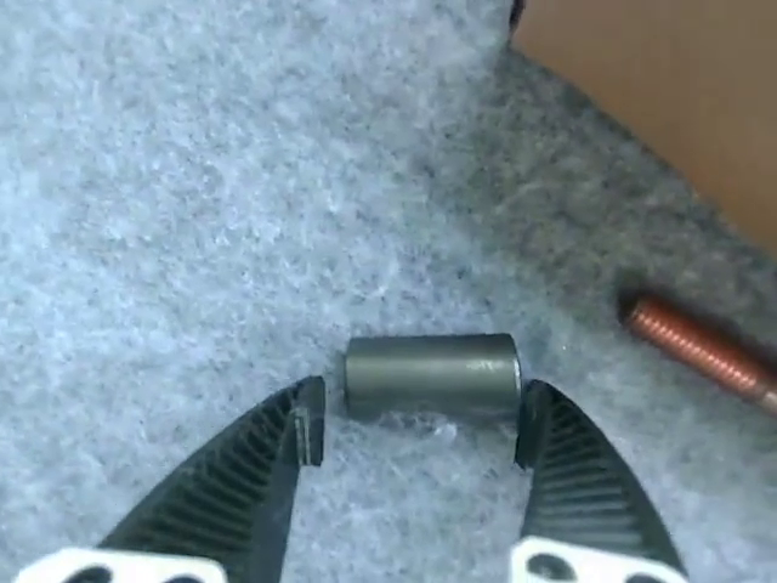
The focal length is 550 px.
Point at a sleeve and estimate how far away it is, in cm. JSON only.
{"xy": [431, 378], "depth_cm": 11.1}
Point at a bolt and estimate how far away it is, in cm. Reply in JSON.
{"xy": [698, 352], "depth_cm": 10.7}
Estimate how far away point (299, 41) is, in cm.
11.9
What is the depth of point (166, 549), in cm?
7.8
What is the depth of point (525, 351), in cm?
11.8
